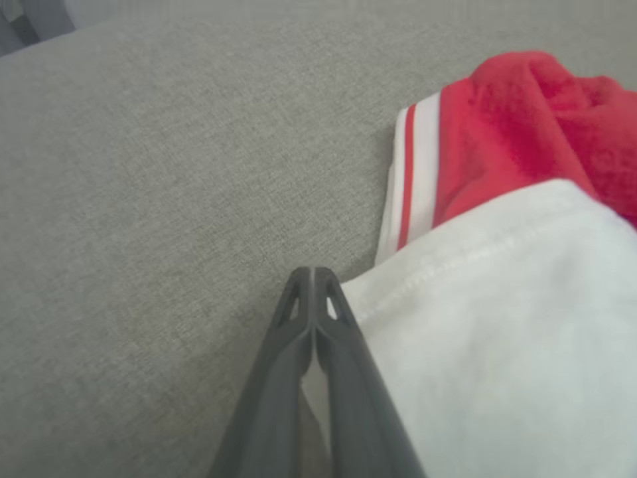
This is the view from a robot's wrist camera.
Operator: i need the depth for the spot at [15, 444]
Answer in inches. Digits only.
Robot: 3.3
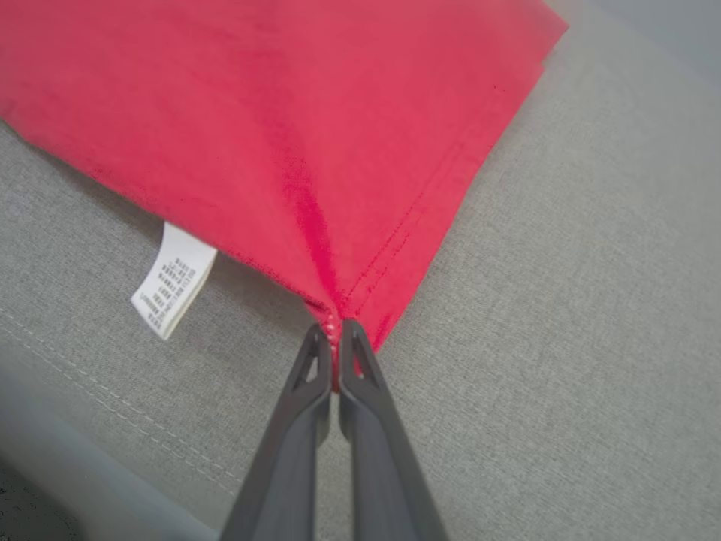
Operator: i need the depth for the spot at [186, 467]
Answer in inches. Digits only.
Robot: 5.0
